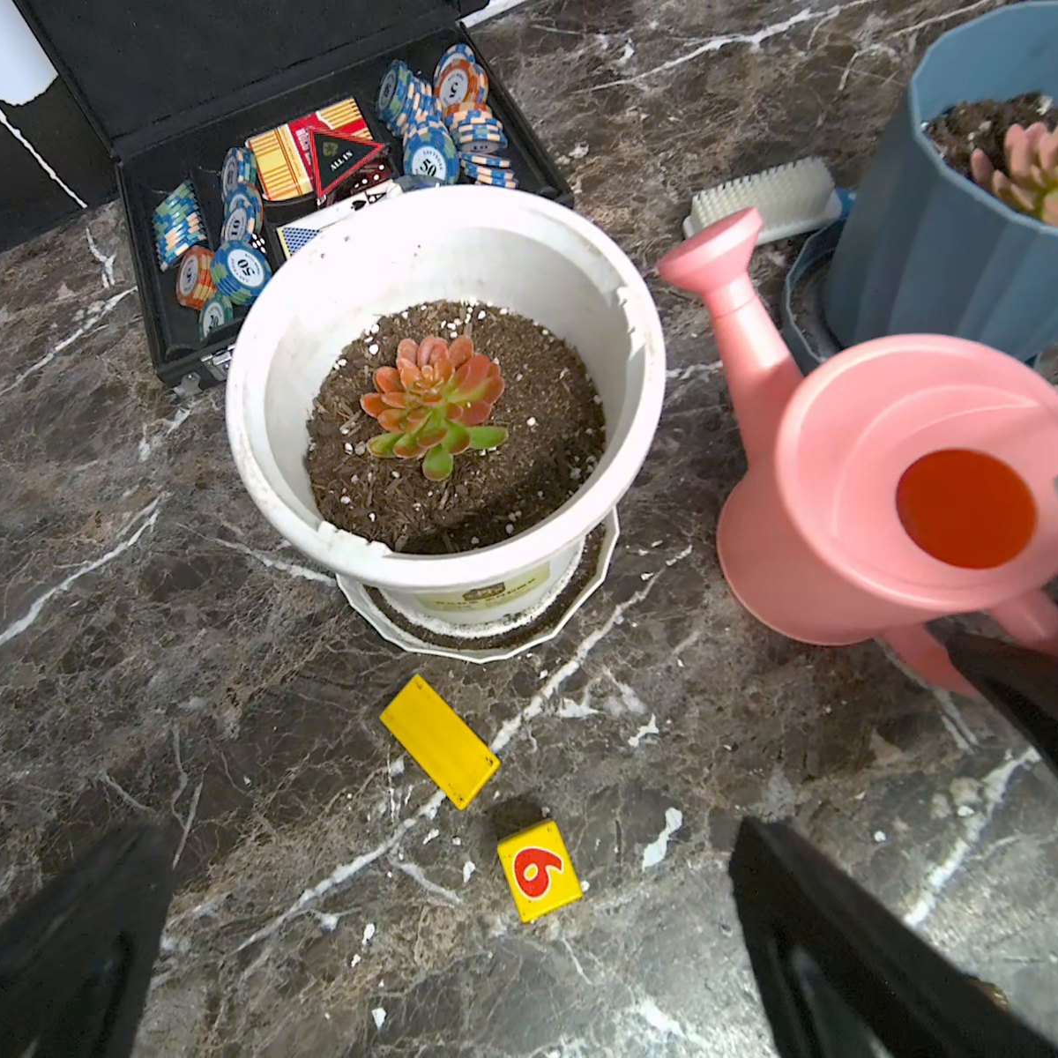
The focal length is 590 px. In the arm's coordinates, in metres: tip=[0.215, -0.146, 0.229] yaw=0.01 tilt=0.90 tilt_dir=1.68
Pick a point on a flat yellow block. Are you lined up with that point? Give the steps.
Flat yellow block: pixel (437, 741)
Going straight down, the gripper lands at: (498, 815)
Offset right in the picture ≈ -0.029 m
Offset up in the picture ≈ 0.030 m
Picture right, in the arm's axes = (cos(yaw), sin(yaw)) = (cos(0.01), sin(0.01)) = (1.000, 0.010)
Picture up, in the arm's axes = (-sin(yaw), cos(yaw)) = (-0.010, 1.000)
Move = offset right × picture right + offset up × picture up = -0.029 × (1.000, 0.010) + 0.030 × (-0.010, 1.000) = (-0.029, 0.030) m
New position = tip + move = (0.215, -0.146) + (-0.029, 0.030) = (0.186, -0.116) m
Length of the move = √((-0.029)² + 0.030²) = 0.042 m
Lined up (within 0.02 m)? 0.042 ≥ 0.02, so no
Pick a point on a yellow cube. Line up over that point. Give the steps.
Yellow cube: pixel (534, 869)
Going straight down, the gripper lands at: (498, 815)
Offset right in the picture ≈ 0.016 m
Offset up in the picture ≈ -0.020 m
Picture right, in the arm's axes = (cos(yaw), sin(yaw)) = (cos(0.01), sin(0.01)) = (1.000, 0.010)
Picture up, in the arm's axes = (-sin(yaw), cos(yaw)) = (-0.010, 1.000)
Move = offset right × picture right + offset up × picture up = 0.016 × (1.000, 0.010) + (-0.020) × (-0.010, 1.000) = (0.016, -0.020) m
New position = tip + move = (0.215, -0.146) + (0.016, -0.020) = (0.231, -0.166) m
Length of the move = √(0.016² + (-0.020)²) = 0.026 m
Lined up before moving (within 0.02 m)? 0.026 ≥ 0.02, so no
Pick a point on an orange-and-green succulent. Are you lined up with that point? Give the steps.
Orange-and-green succulent: pixel (433, 405)
Going straight down, the gripper lands at: (498, 815)
Offset right in the picture ≈ -0.017 m
Offset up in the picture ≈ 0.143 m
Picture right, in the arm's axes = (cos(yaw), sin(yaw)) = (cos(0.01), sin(0.01)) = (1.000, 0.010)
Picture up, in the arm's axes = (-sin(yaw), cos(yaw)) = (-0.010, 1.000)
Move = offset right × picture right + offset up × picture up = -0.017 × (1.000, 0.010) + 0.143 × (-0.010, 1.000) = (-0.018, 0.143) m
New position = tip + move = (0.215, -0.146) + (-0.018, 0.143) = (0.197, -0.003) m
Length of the move = √((-0.018)² + 0.143²) = 0.144 m
Lined up (within 0.02 m)? 0.144 ≥ 0.02, so no
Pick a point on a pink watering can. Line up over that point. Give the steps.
Pink watering can: pixel (845, 458)
Going straight down, the gripper lands at: (498, 815)
Offset right in the picture ≈ 0.133 m
Offset up in the picture ≈ 0.111 m
Picture right, in the arm's axes = (cos(yaw), sin(yaw)) = (cos(0.01), sin(0.01)) = (1.000, 0.010)
Picture up, in the arm's axes = (-sin(yaw), cos(yaw)) = (-0.010, 1.000)
Move = offset right × picture right + offset up × picture up = 0.133 × (1.000, 0.010) + 0.111 × (-0.010, 1.000) = (0.132, 0.112) m
New position = tip + move = (0.215, -0.146) + (0.132, 0.112) = (0.347, -0.034) m
Length of the move = √(0.132² + 0.112²) = 0.173 m
Lined up before moving (within 0.02 m)? 0.173 ≥ 0.02, so no
